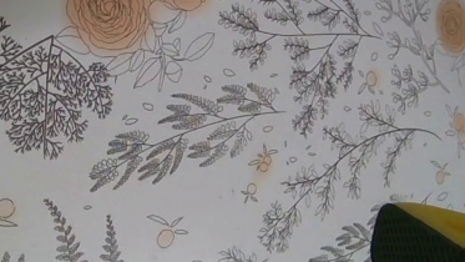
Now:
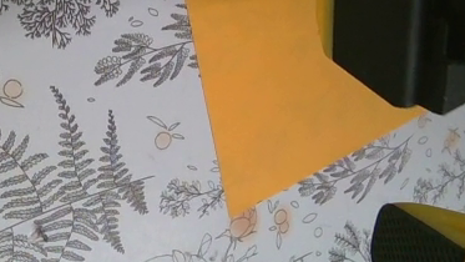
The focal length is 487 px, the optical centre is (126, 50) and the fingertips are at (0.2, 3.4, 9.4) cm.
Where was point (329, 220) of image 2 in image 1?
out of view
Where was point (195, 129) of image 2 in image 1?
[198, 221]
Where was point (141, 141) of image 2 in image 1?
[142, 242]
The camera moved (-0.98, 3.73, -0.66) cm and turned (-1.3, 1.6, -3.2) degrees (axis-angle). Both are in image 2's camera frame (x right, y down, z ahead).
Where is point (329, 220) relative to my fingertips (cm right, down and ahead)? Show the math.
In image 1: out of view, so can't triangulate
Depth by eye ≈ 27.5 cm
Right of the camera ≈ 11.6 cm
Down from the camera ≈ 9.7 cm
Offset = (right, down, depth) − fingertips = (11.6, 9.7, 27.5) − (0.2, 3.4, 9.4) = (11.4, 6.3, 18.1) cm
Between the fingers? no
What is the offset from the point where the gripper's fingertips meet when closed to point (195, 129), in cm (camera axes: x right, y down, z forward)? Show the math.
In image 1: (198, 221)
Lens distortion: small
With the camera's turn undone = (198, 221) rotated by (1.3, -1.6, 3.2) degrees = (174, 211)
Parallax in y = 211 − 129 = 82 px
Pixels from centre = 211 − 50 = 161 px
Depth = (focal length × move down − pixels from centre × move ahead) / parallax = (487 × 3.73 − 161 × (-0.66)) / 82 = (1816.51 − (-106.26)) / 82 = 1922.77 / 82 = 23.4 cm
Right of the camera = (x − centre x) × depth / focal length = (195 − 126) × 23.4 / 487 = 3.3 cm
Down from the camera = (y − centre y) × depth / focal length = (129 − 50) × 23.4 / 487 = 3.8 cm
Offset = (right, down, depth) − fingertips = (3.3, 3.8, 23.4) − (0.2, 3.4, 9.4) = (3.1, 0.4, 14.0) cm
Between the fingers? no
